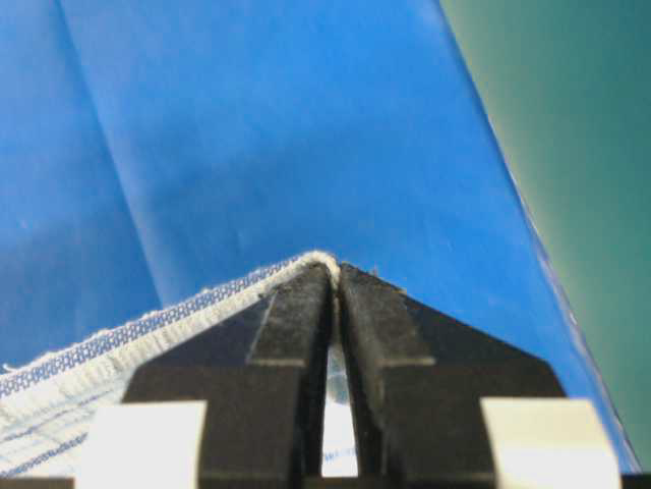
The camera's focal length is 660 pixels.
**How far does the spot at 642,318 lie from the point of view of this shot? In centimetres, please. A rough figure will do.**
30

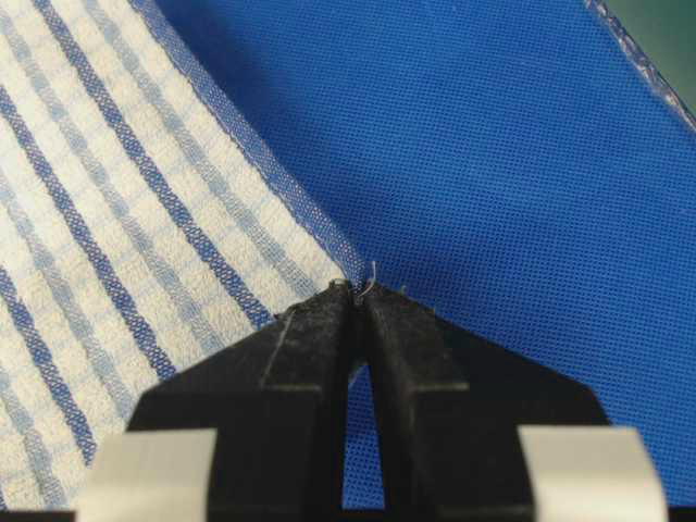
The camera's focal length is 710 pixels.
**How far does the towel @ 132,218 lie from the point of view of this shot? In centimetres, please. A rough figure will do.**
20

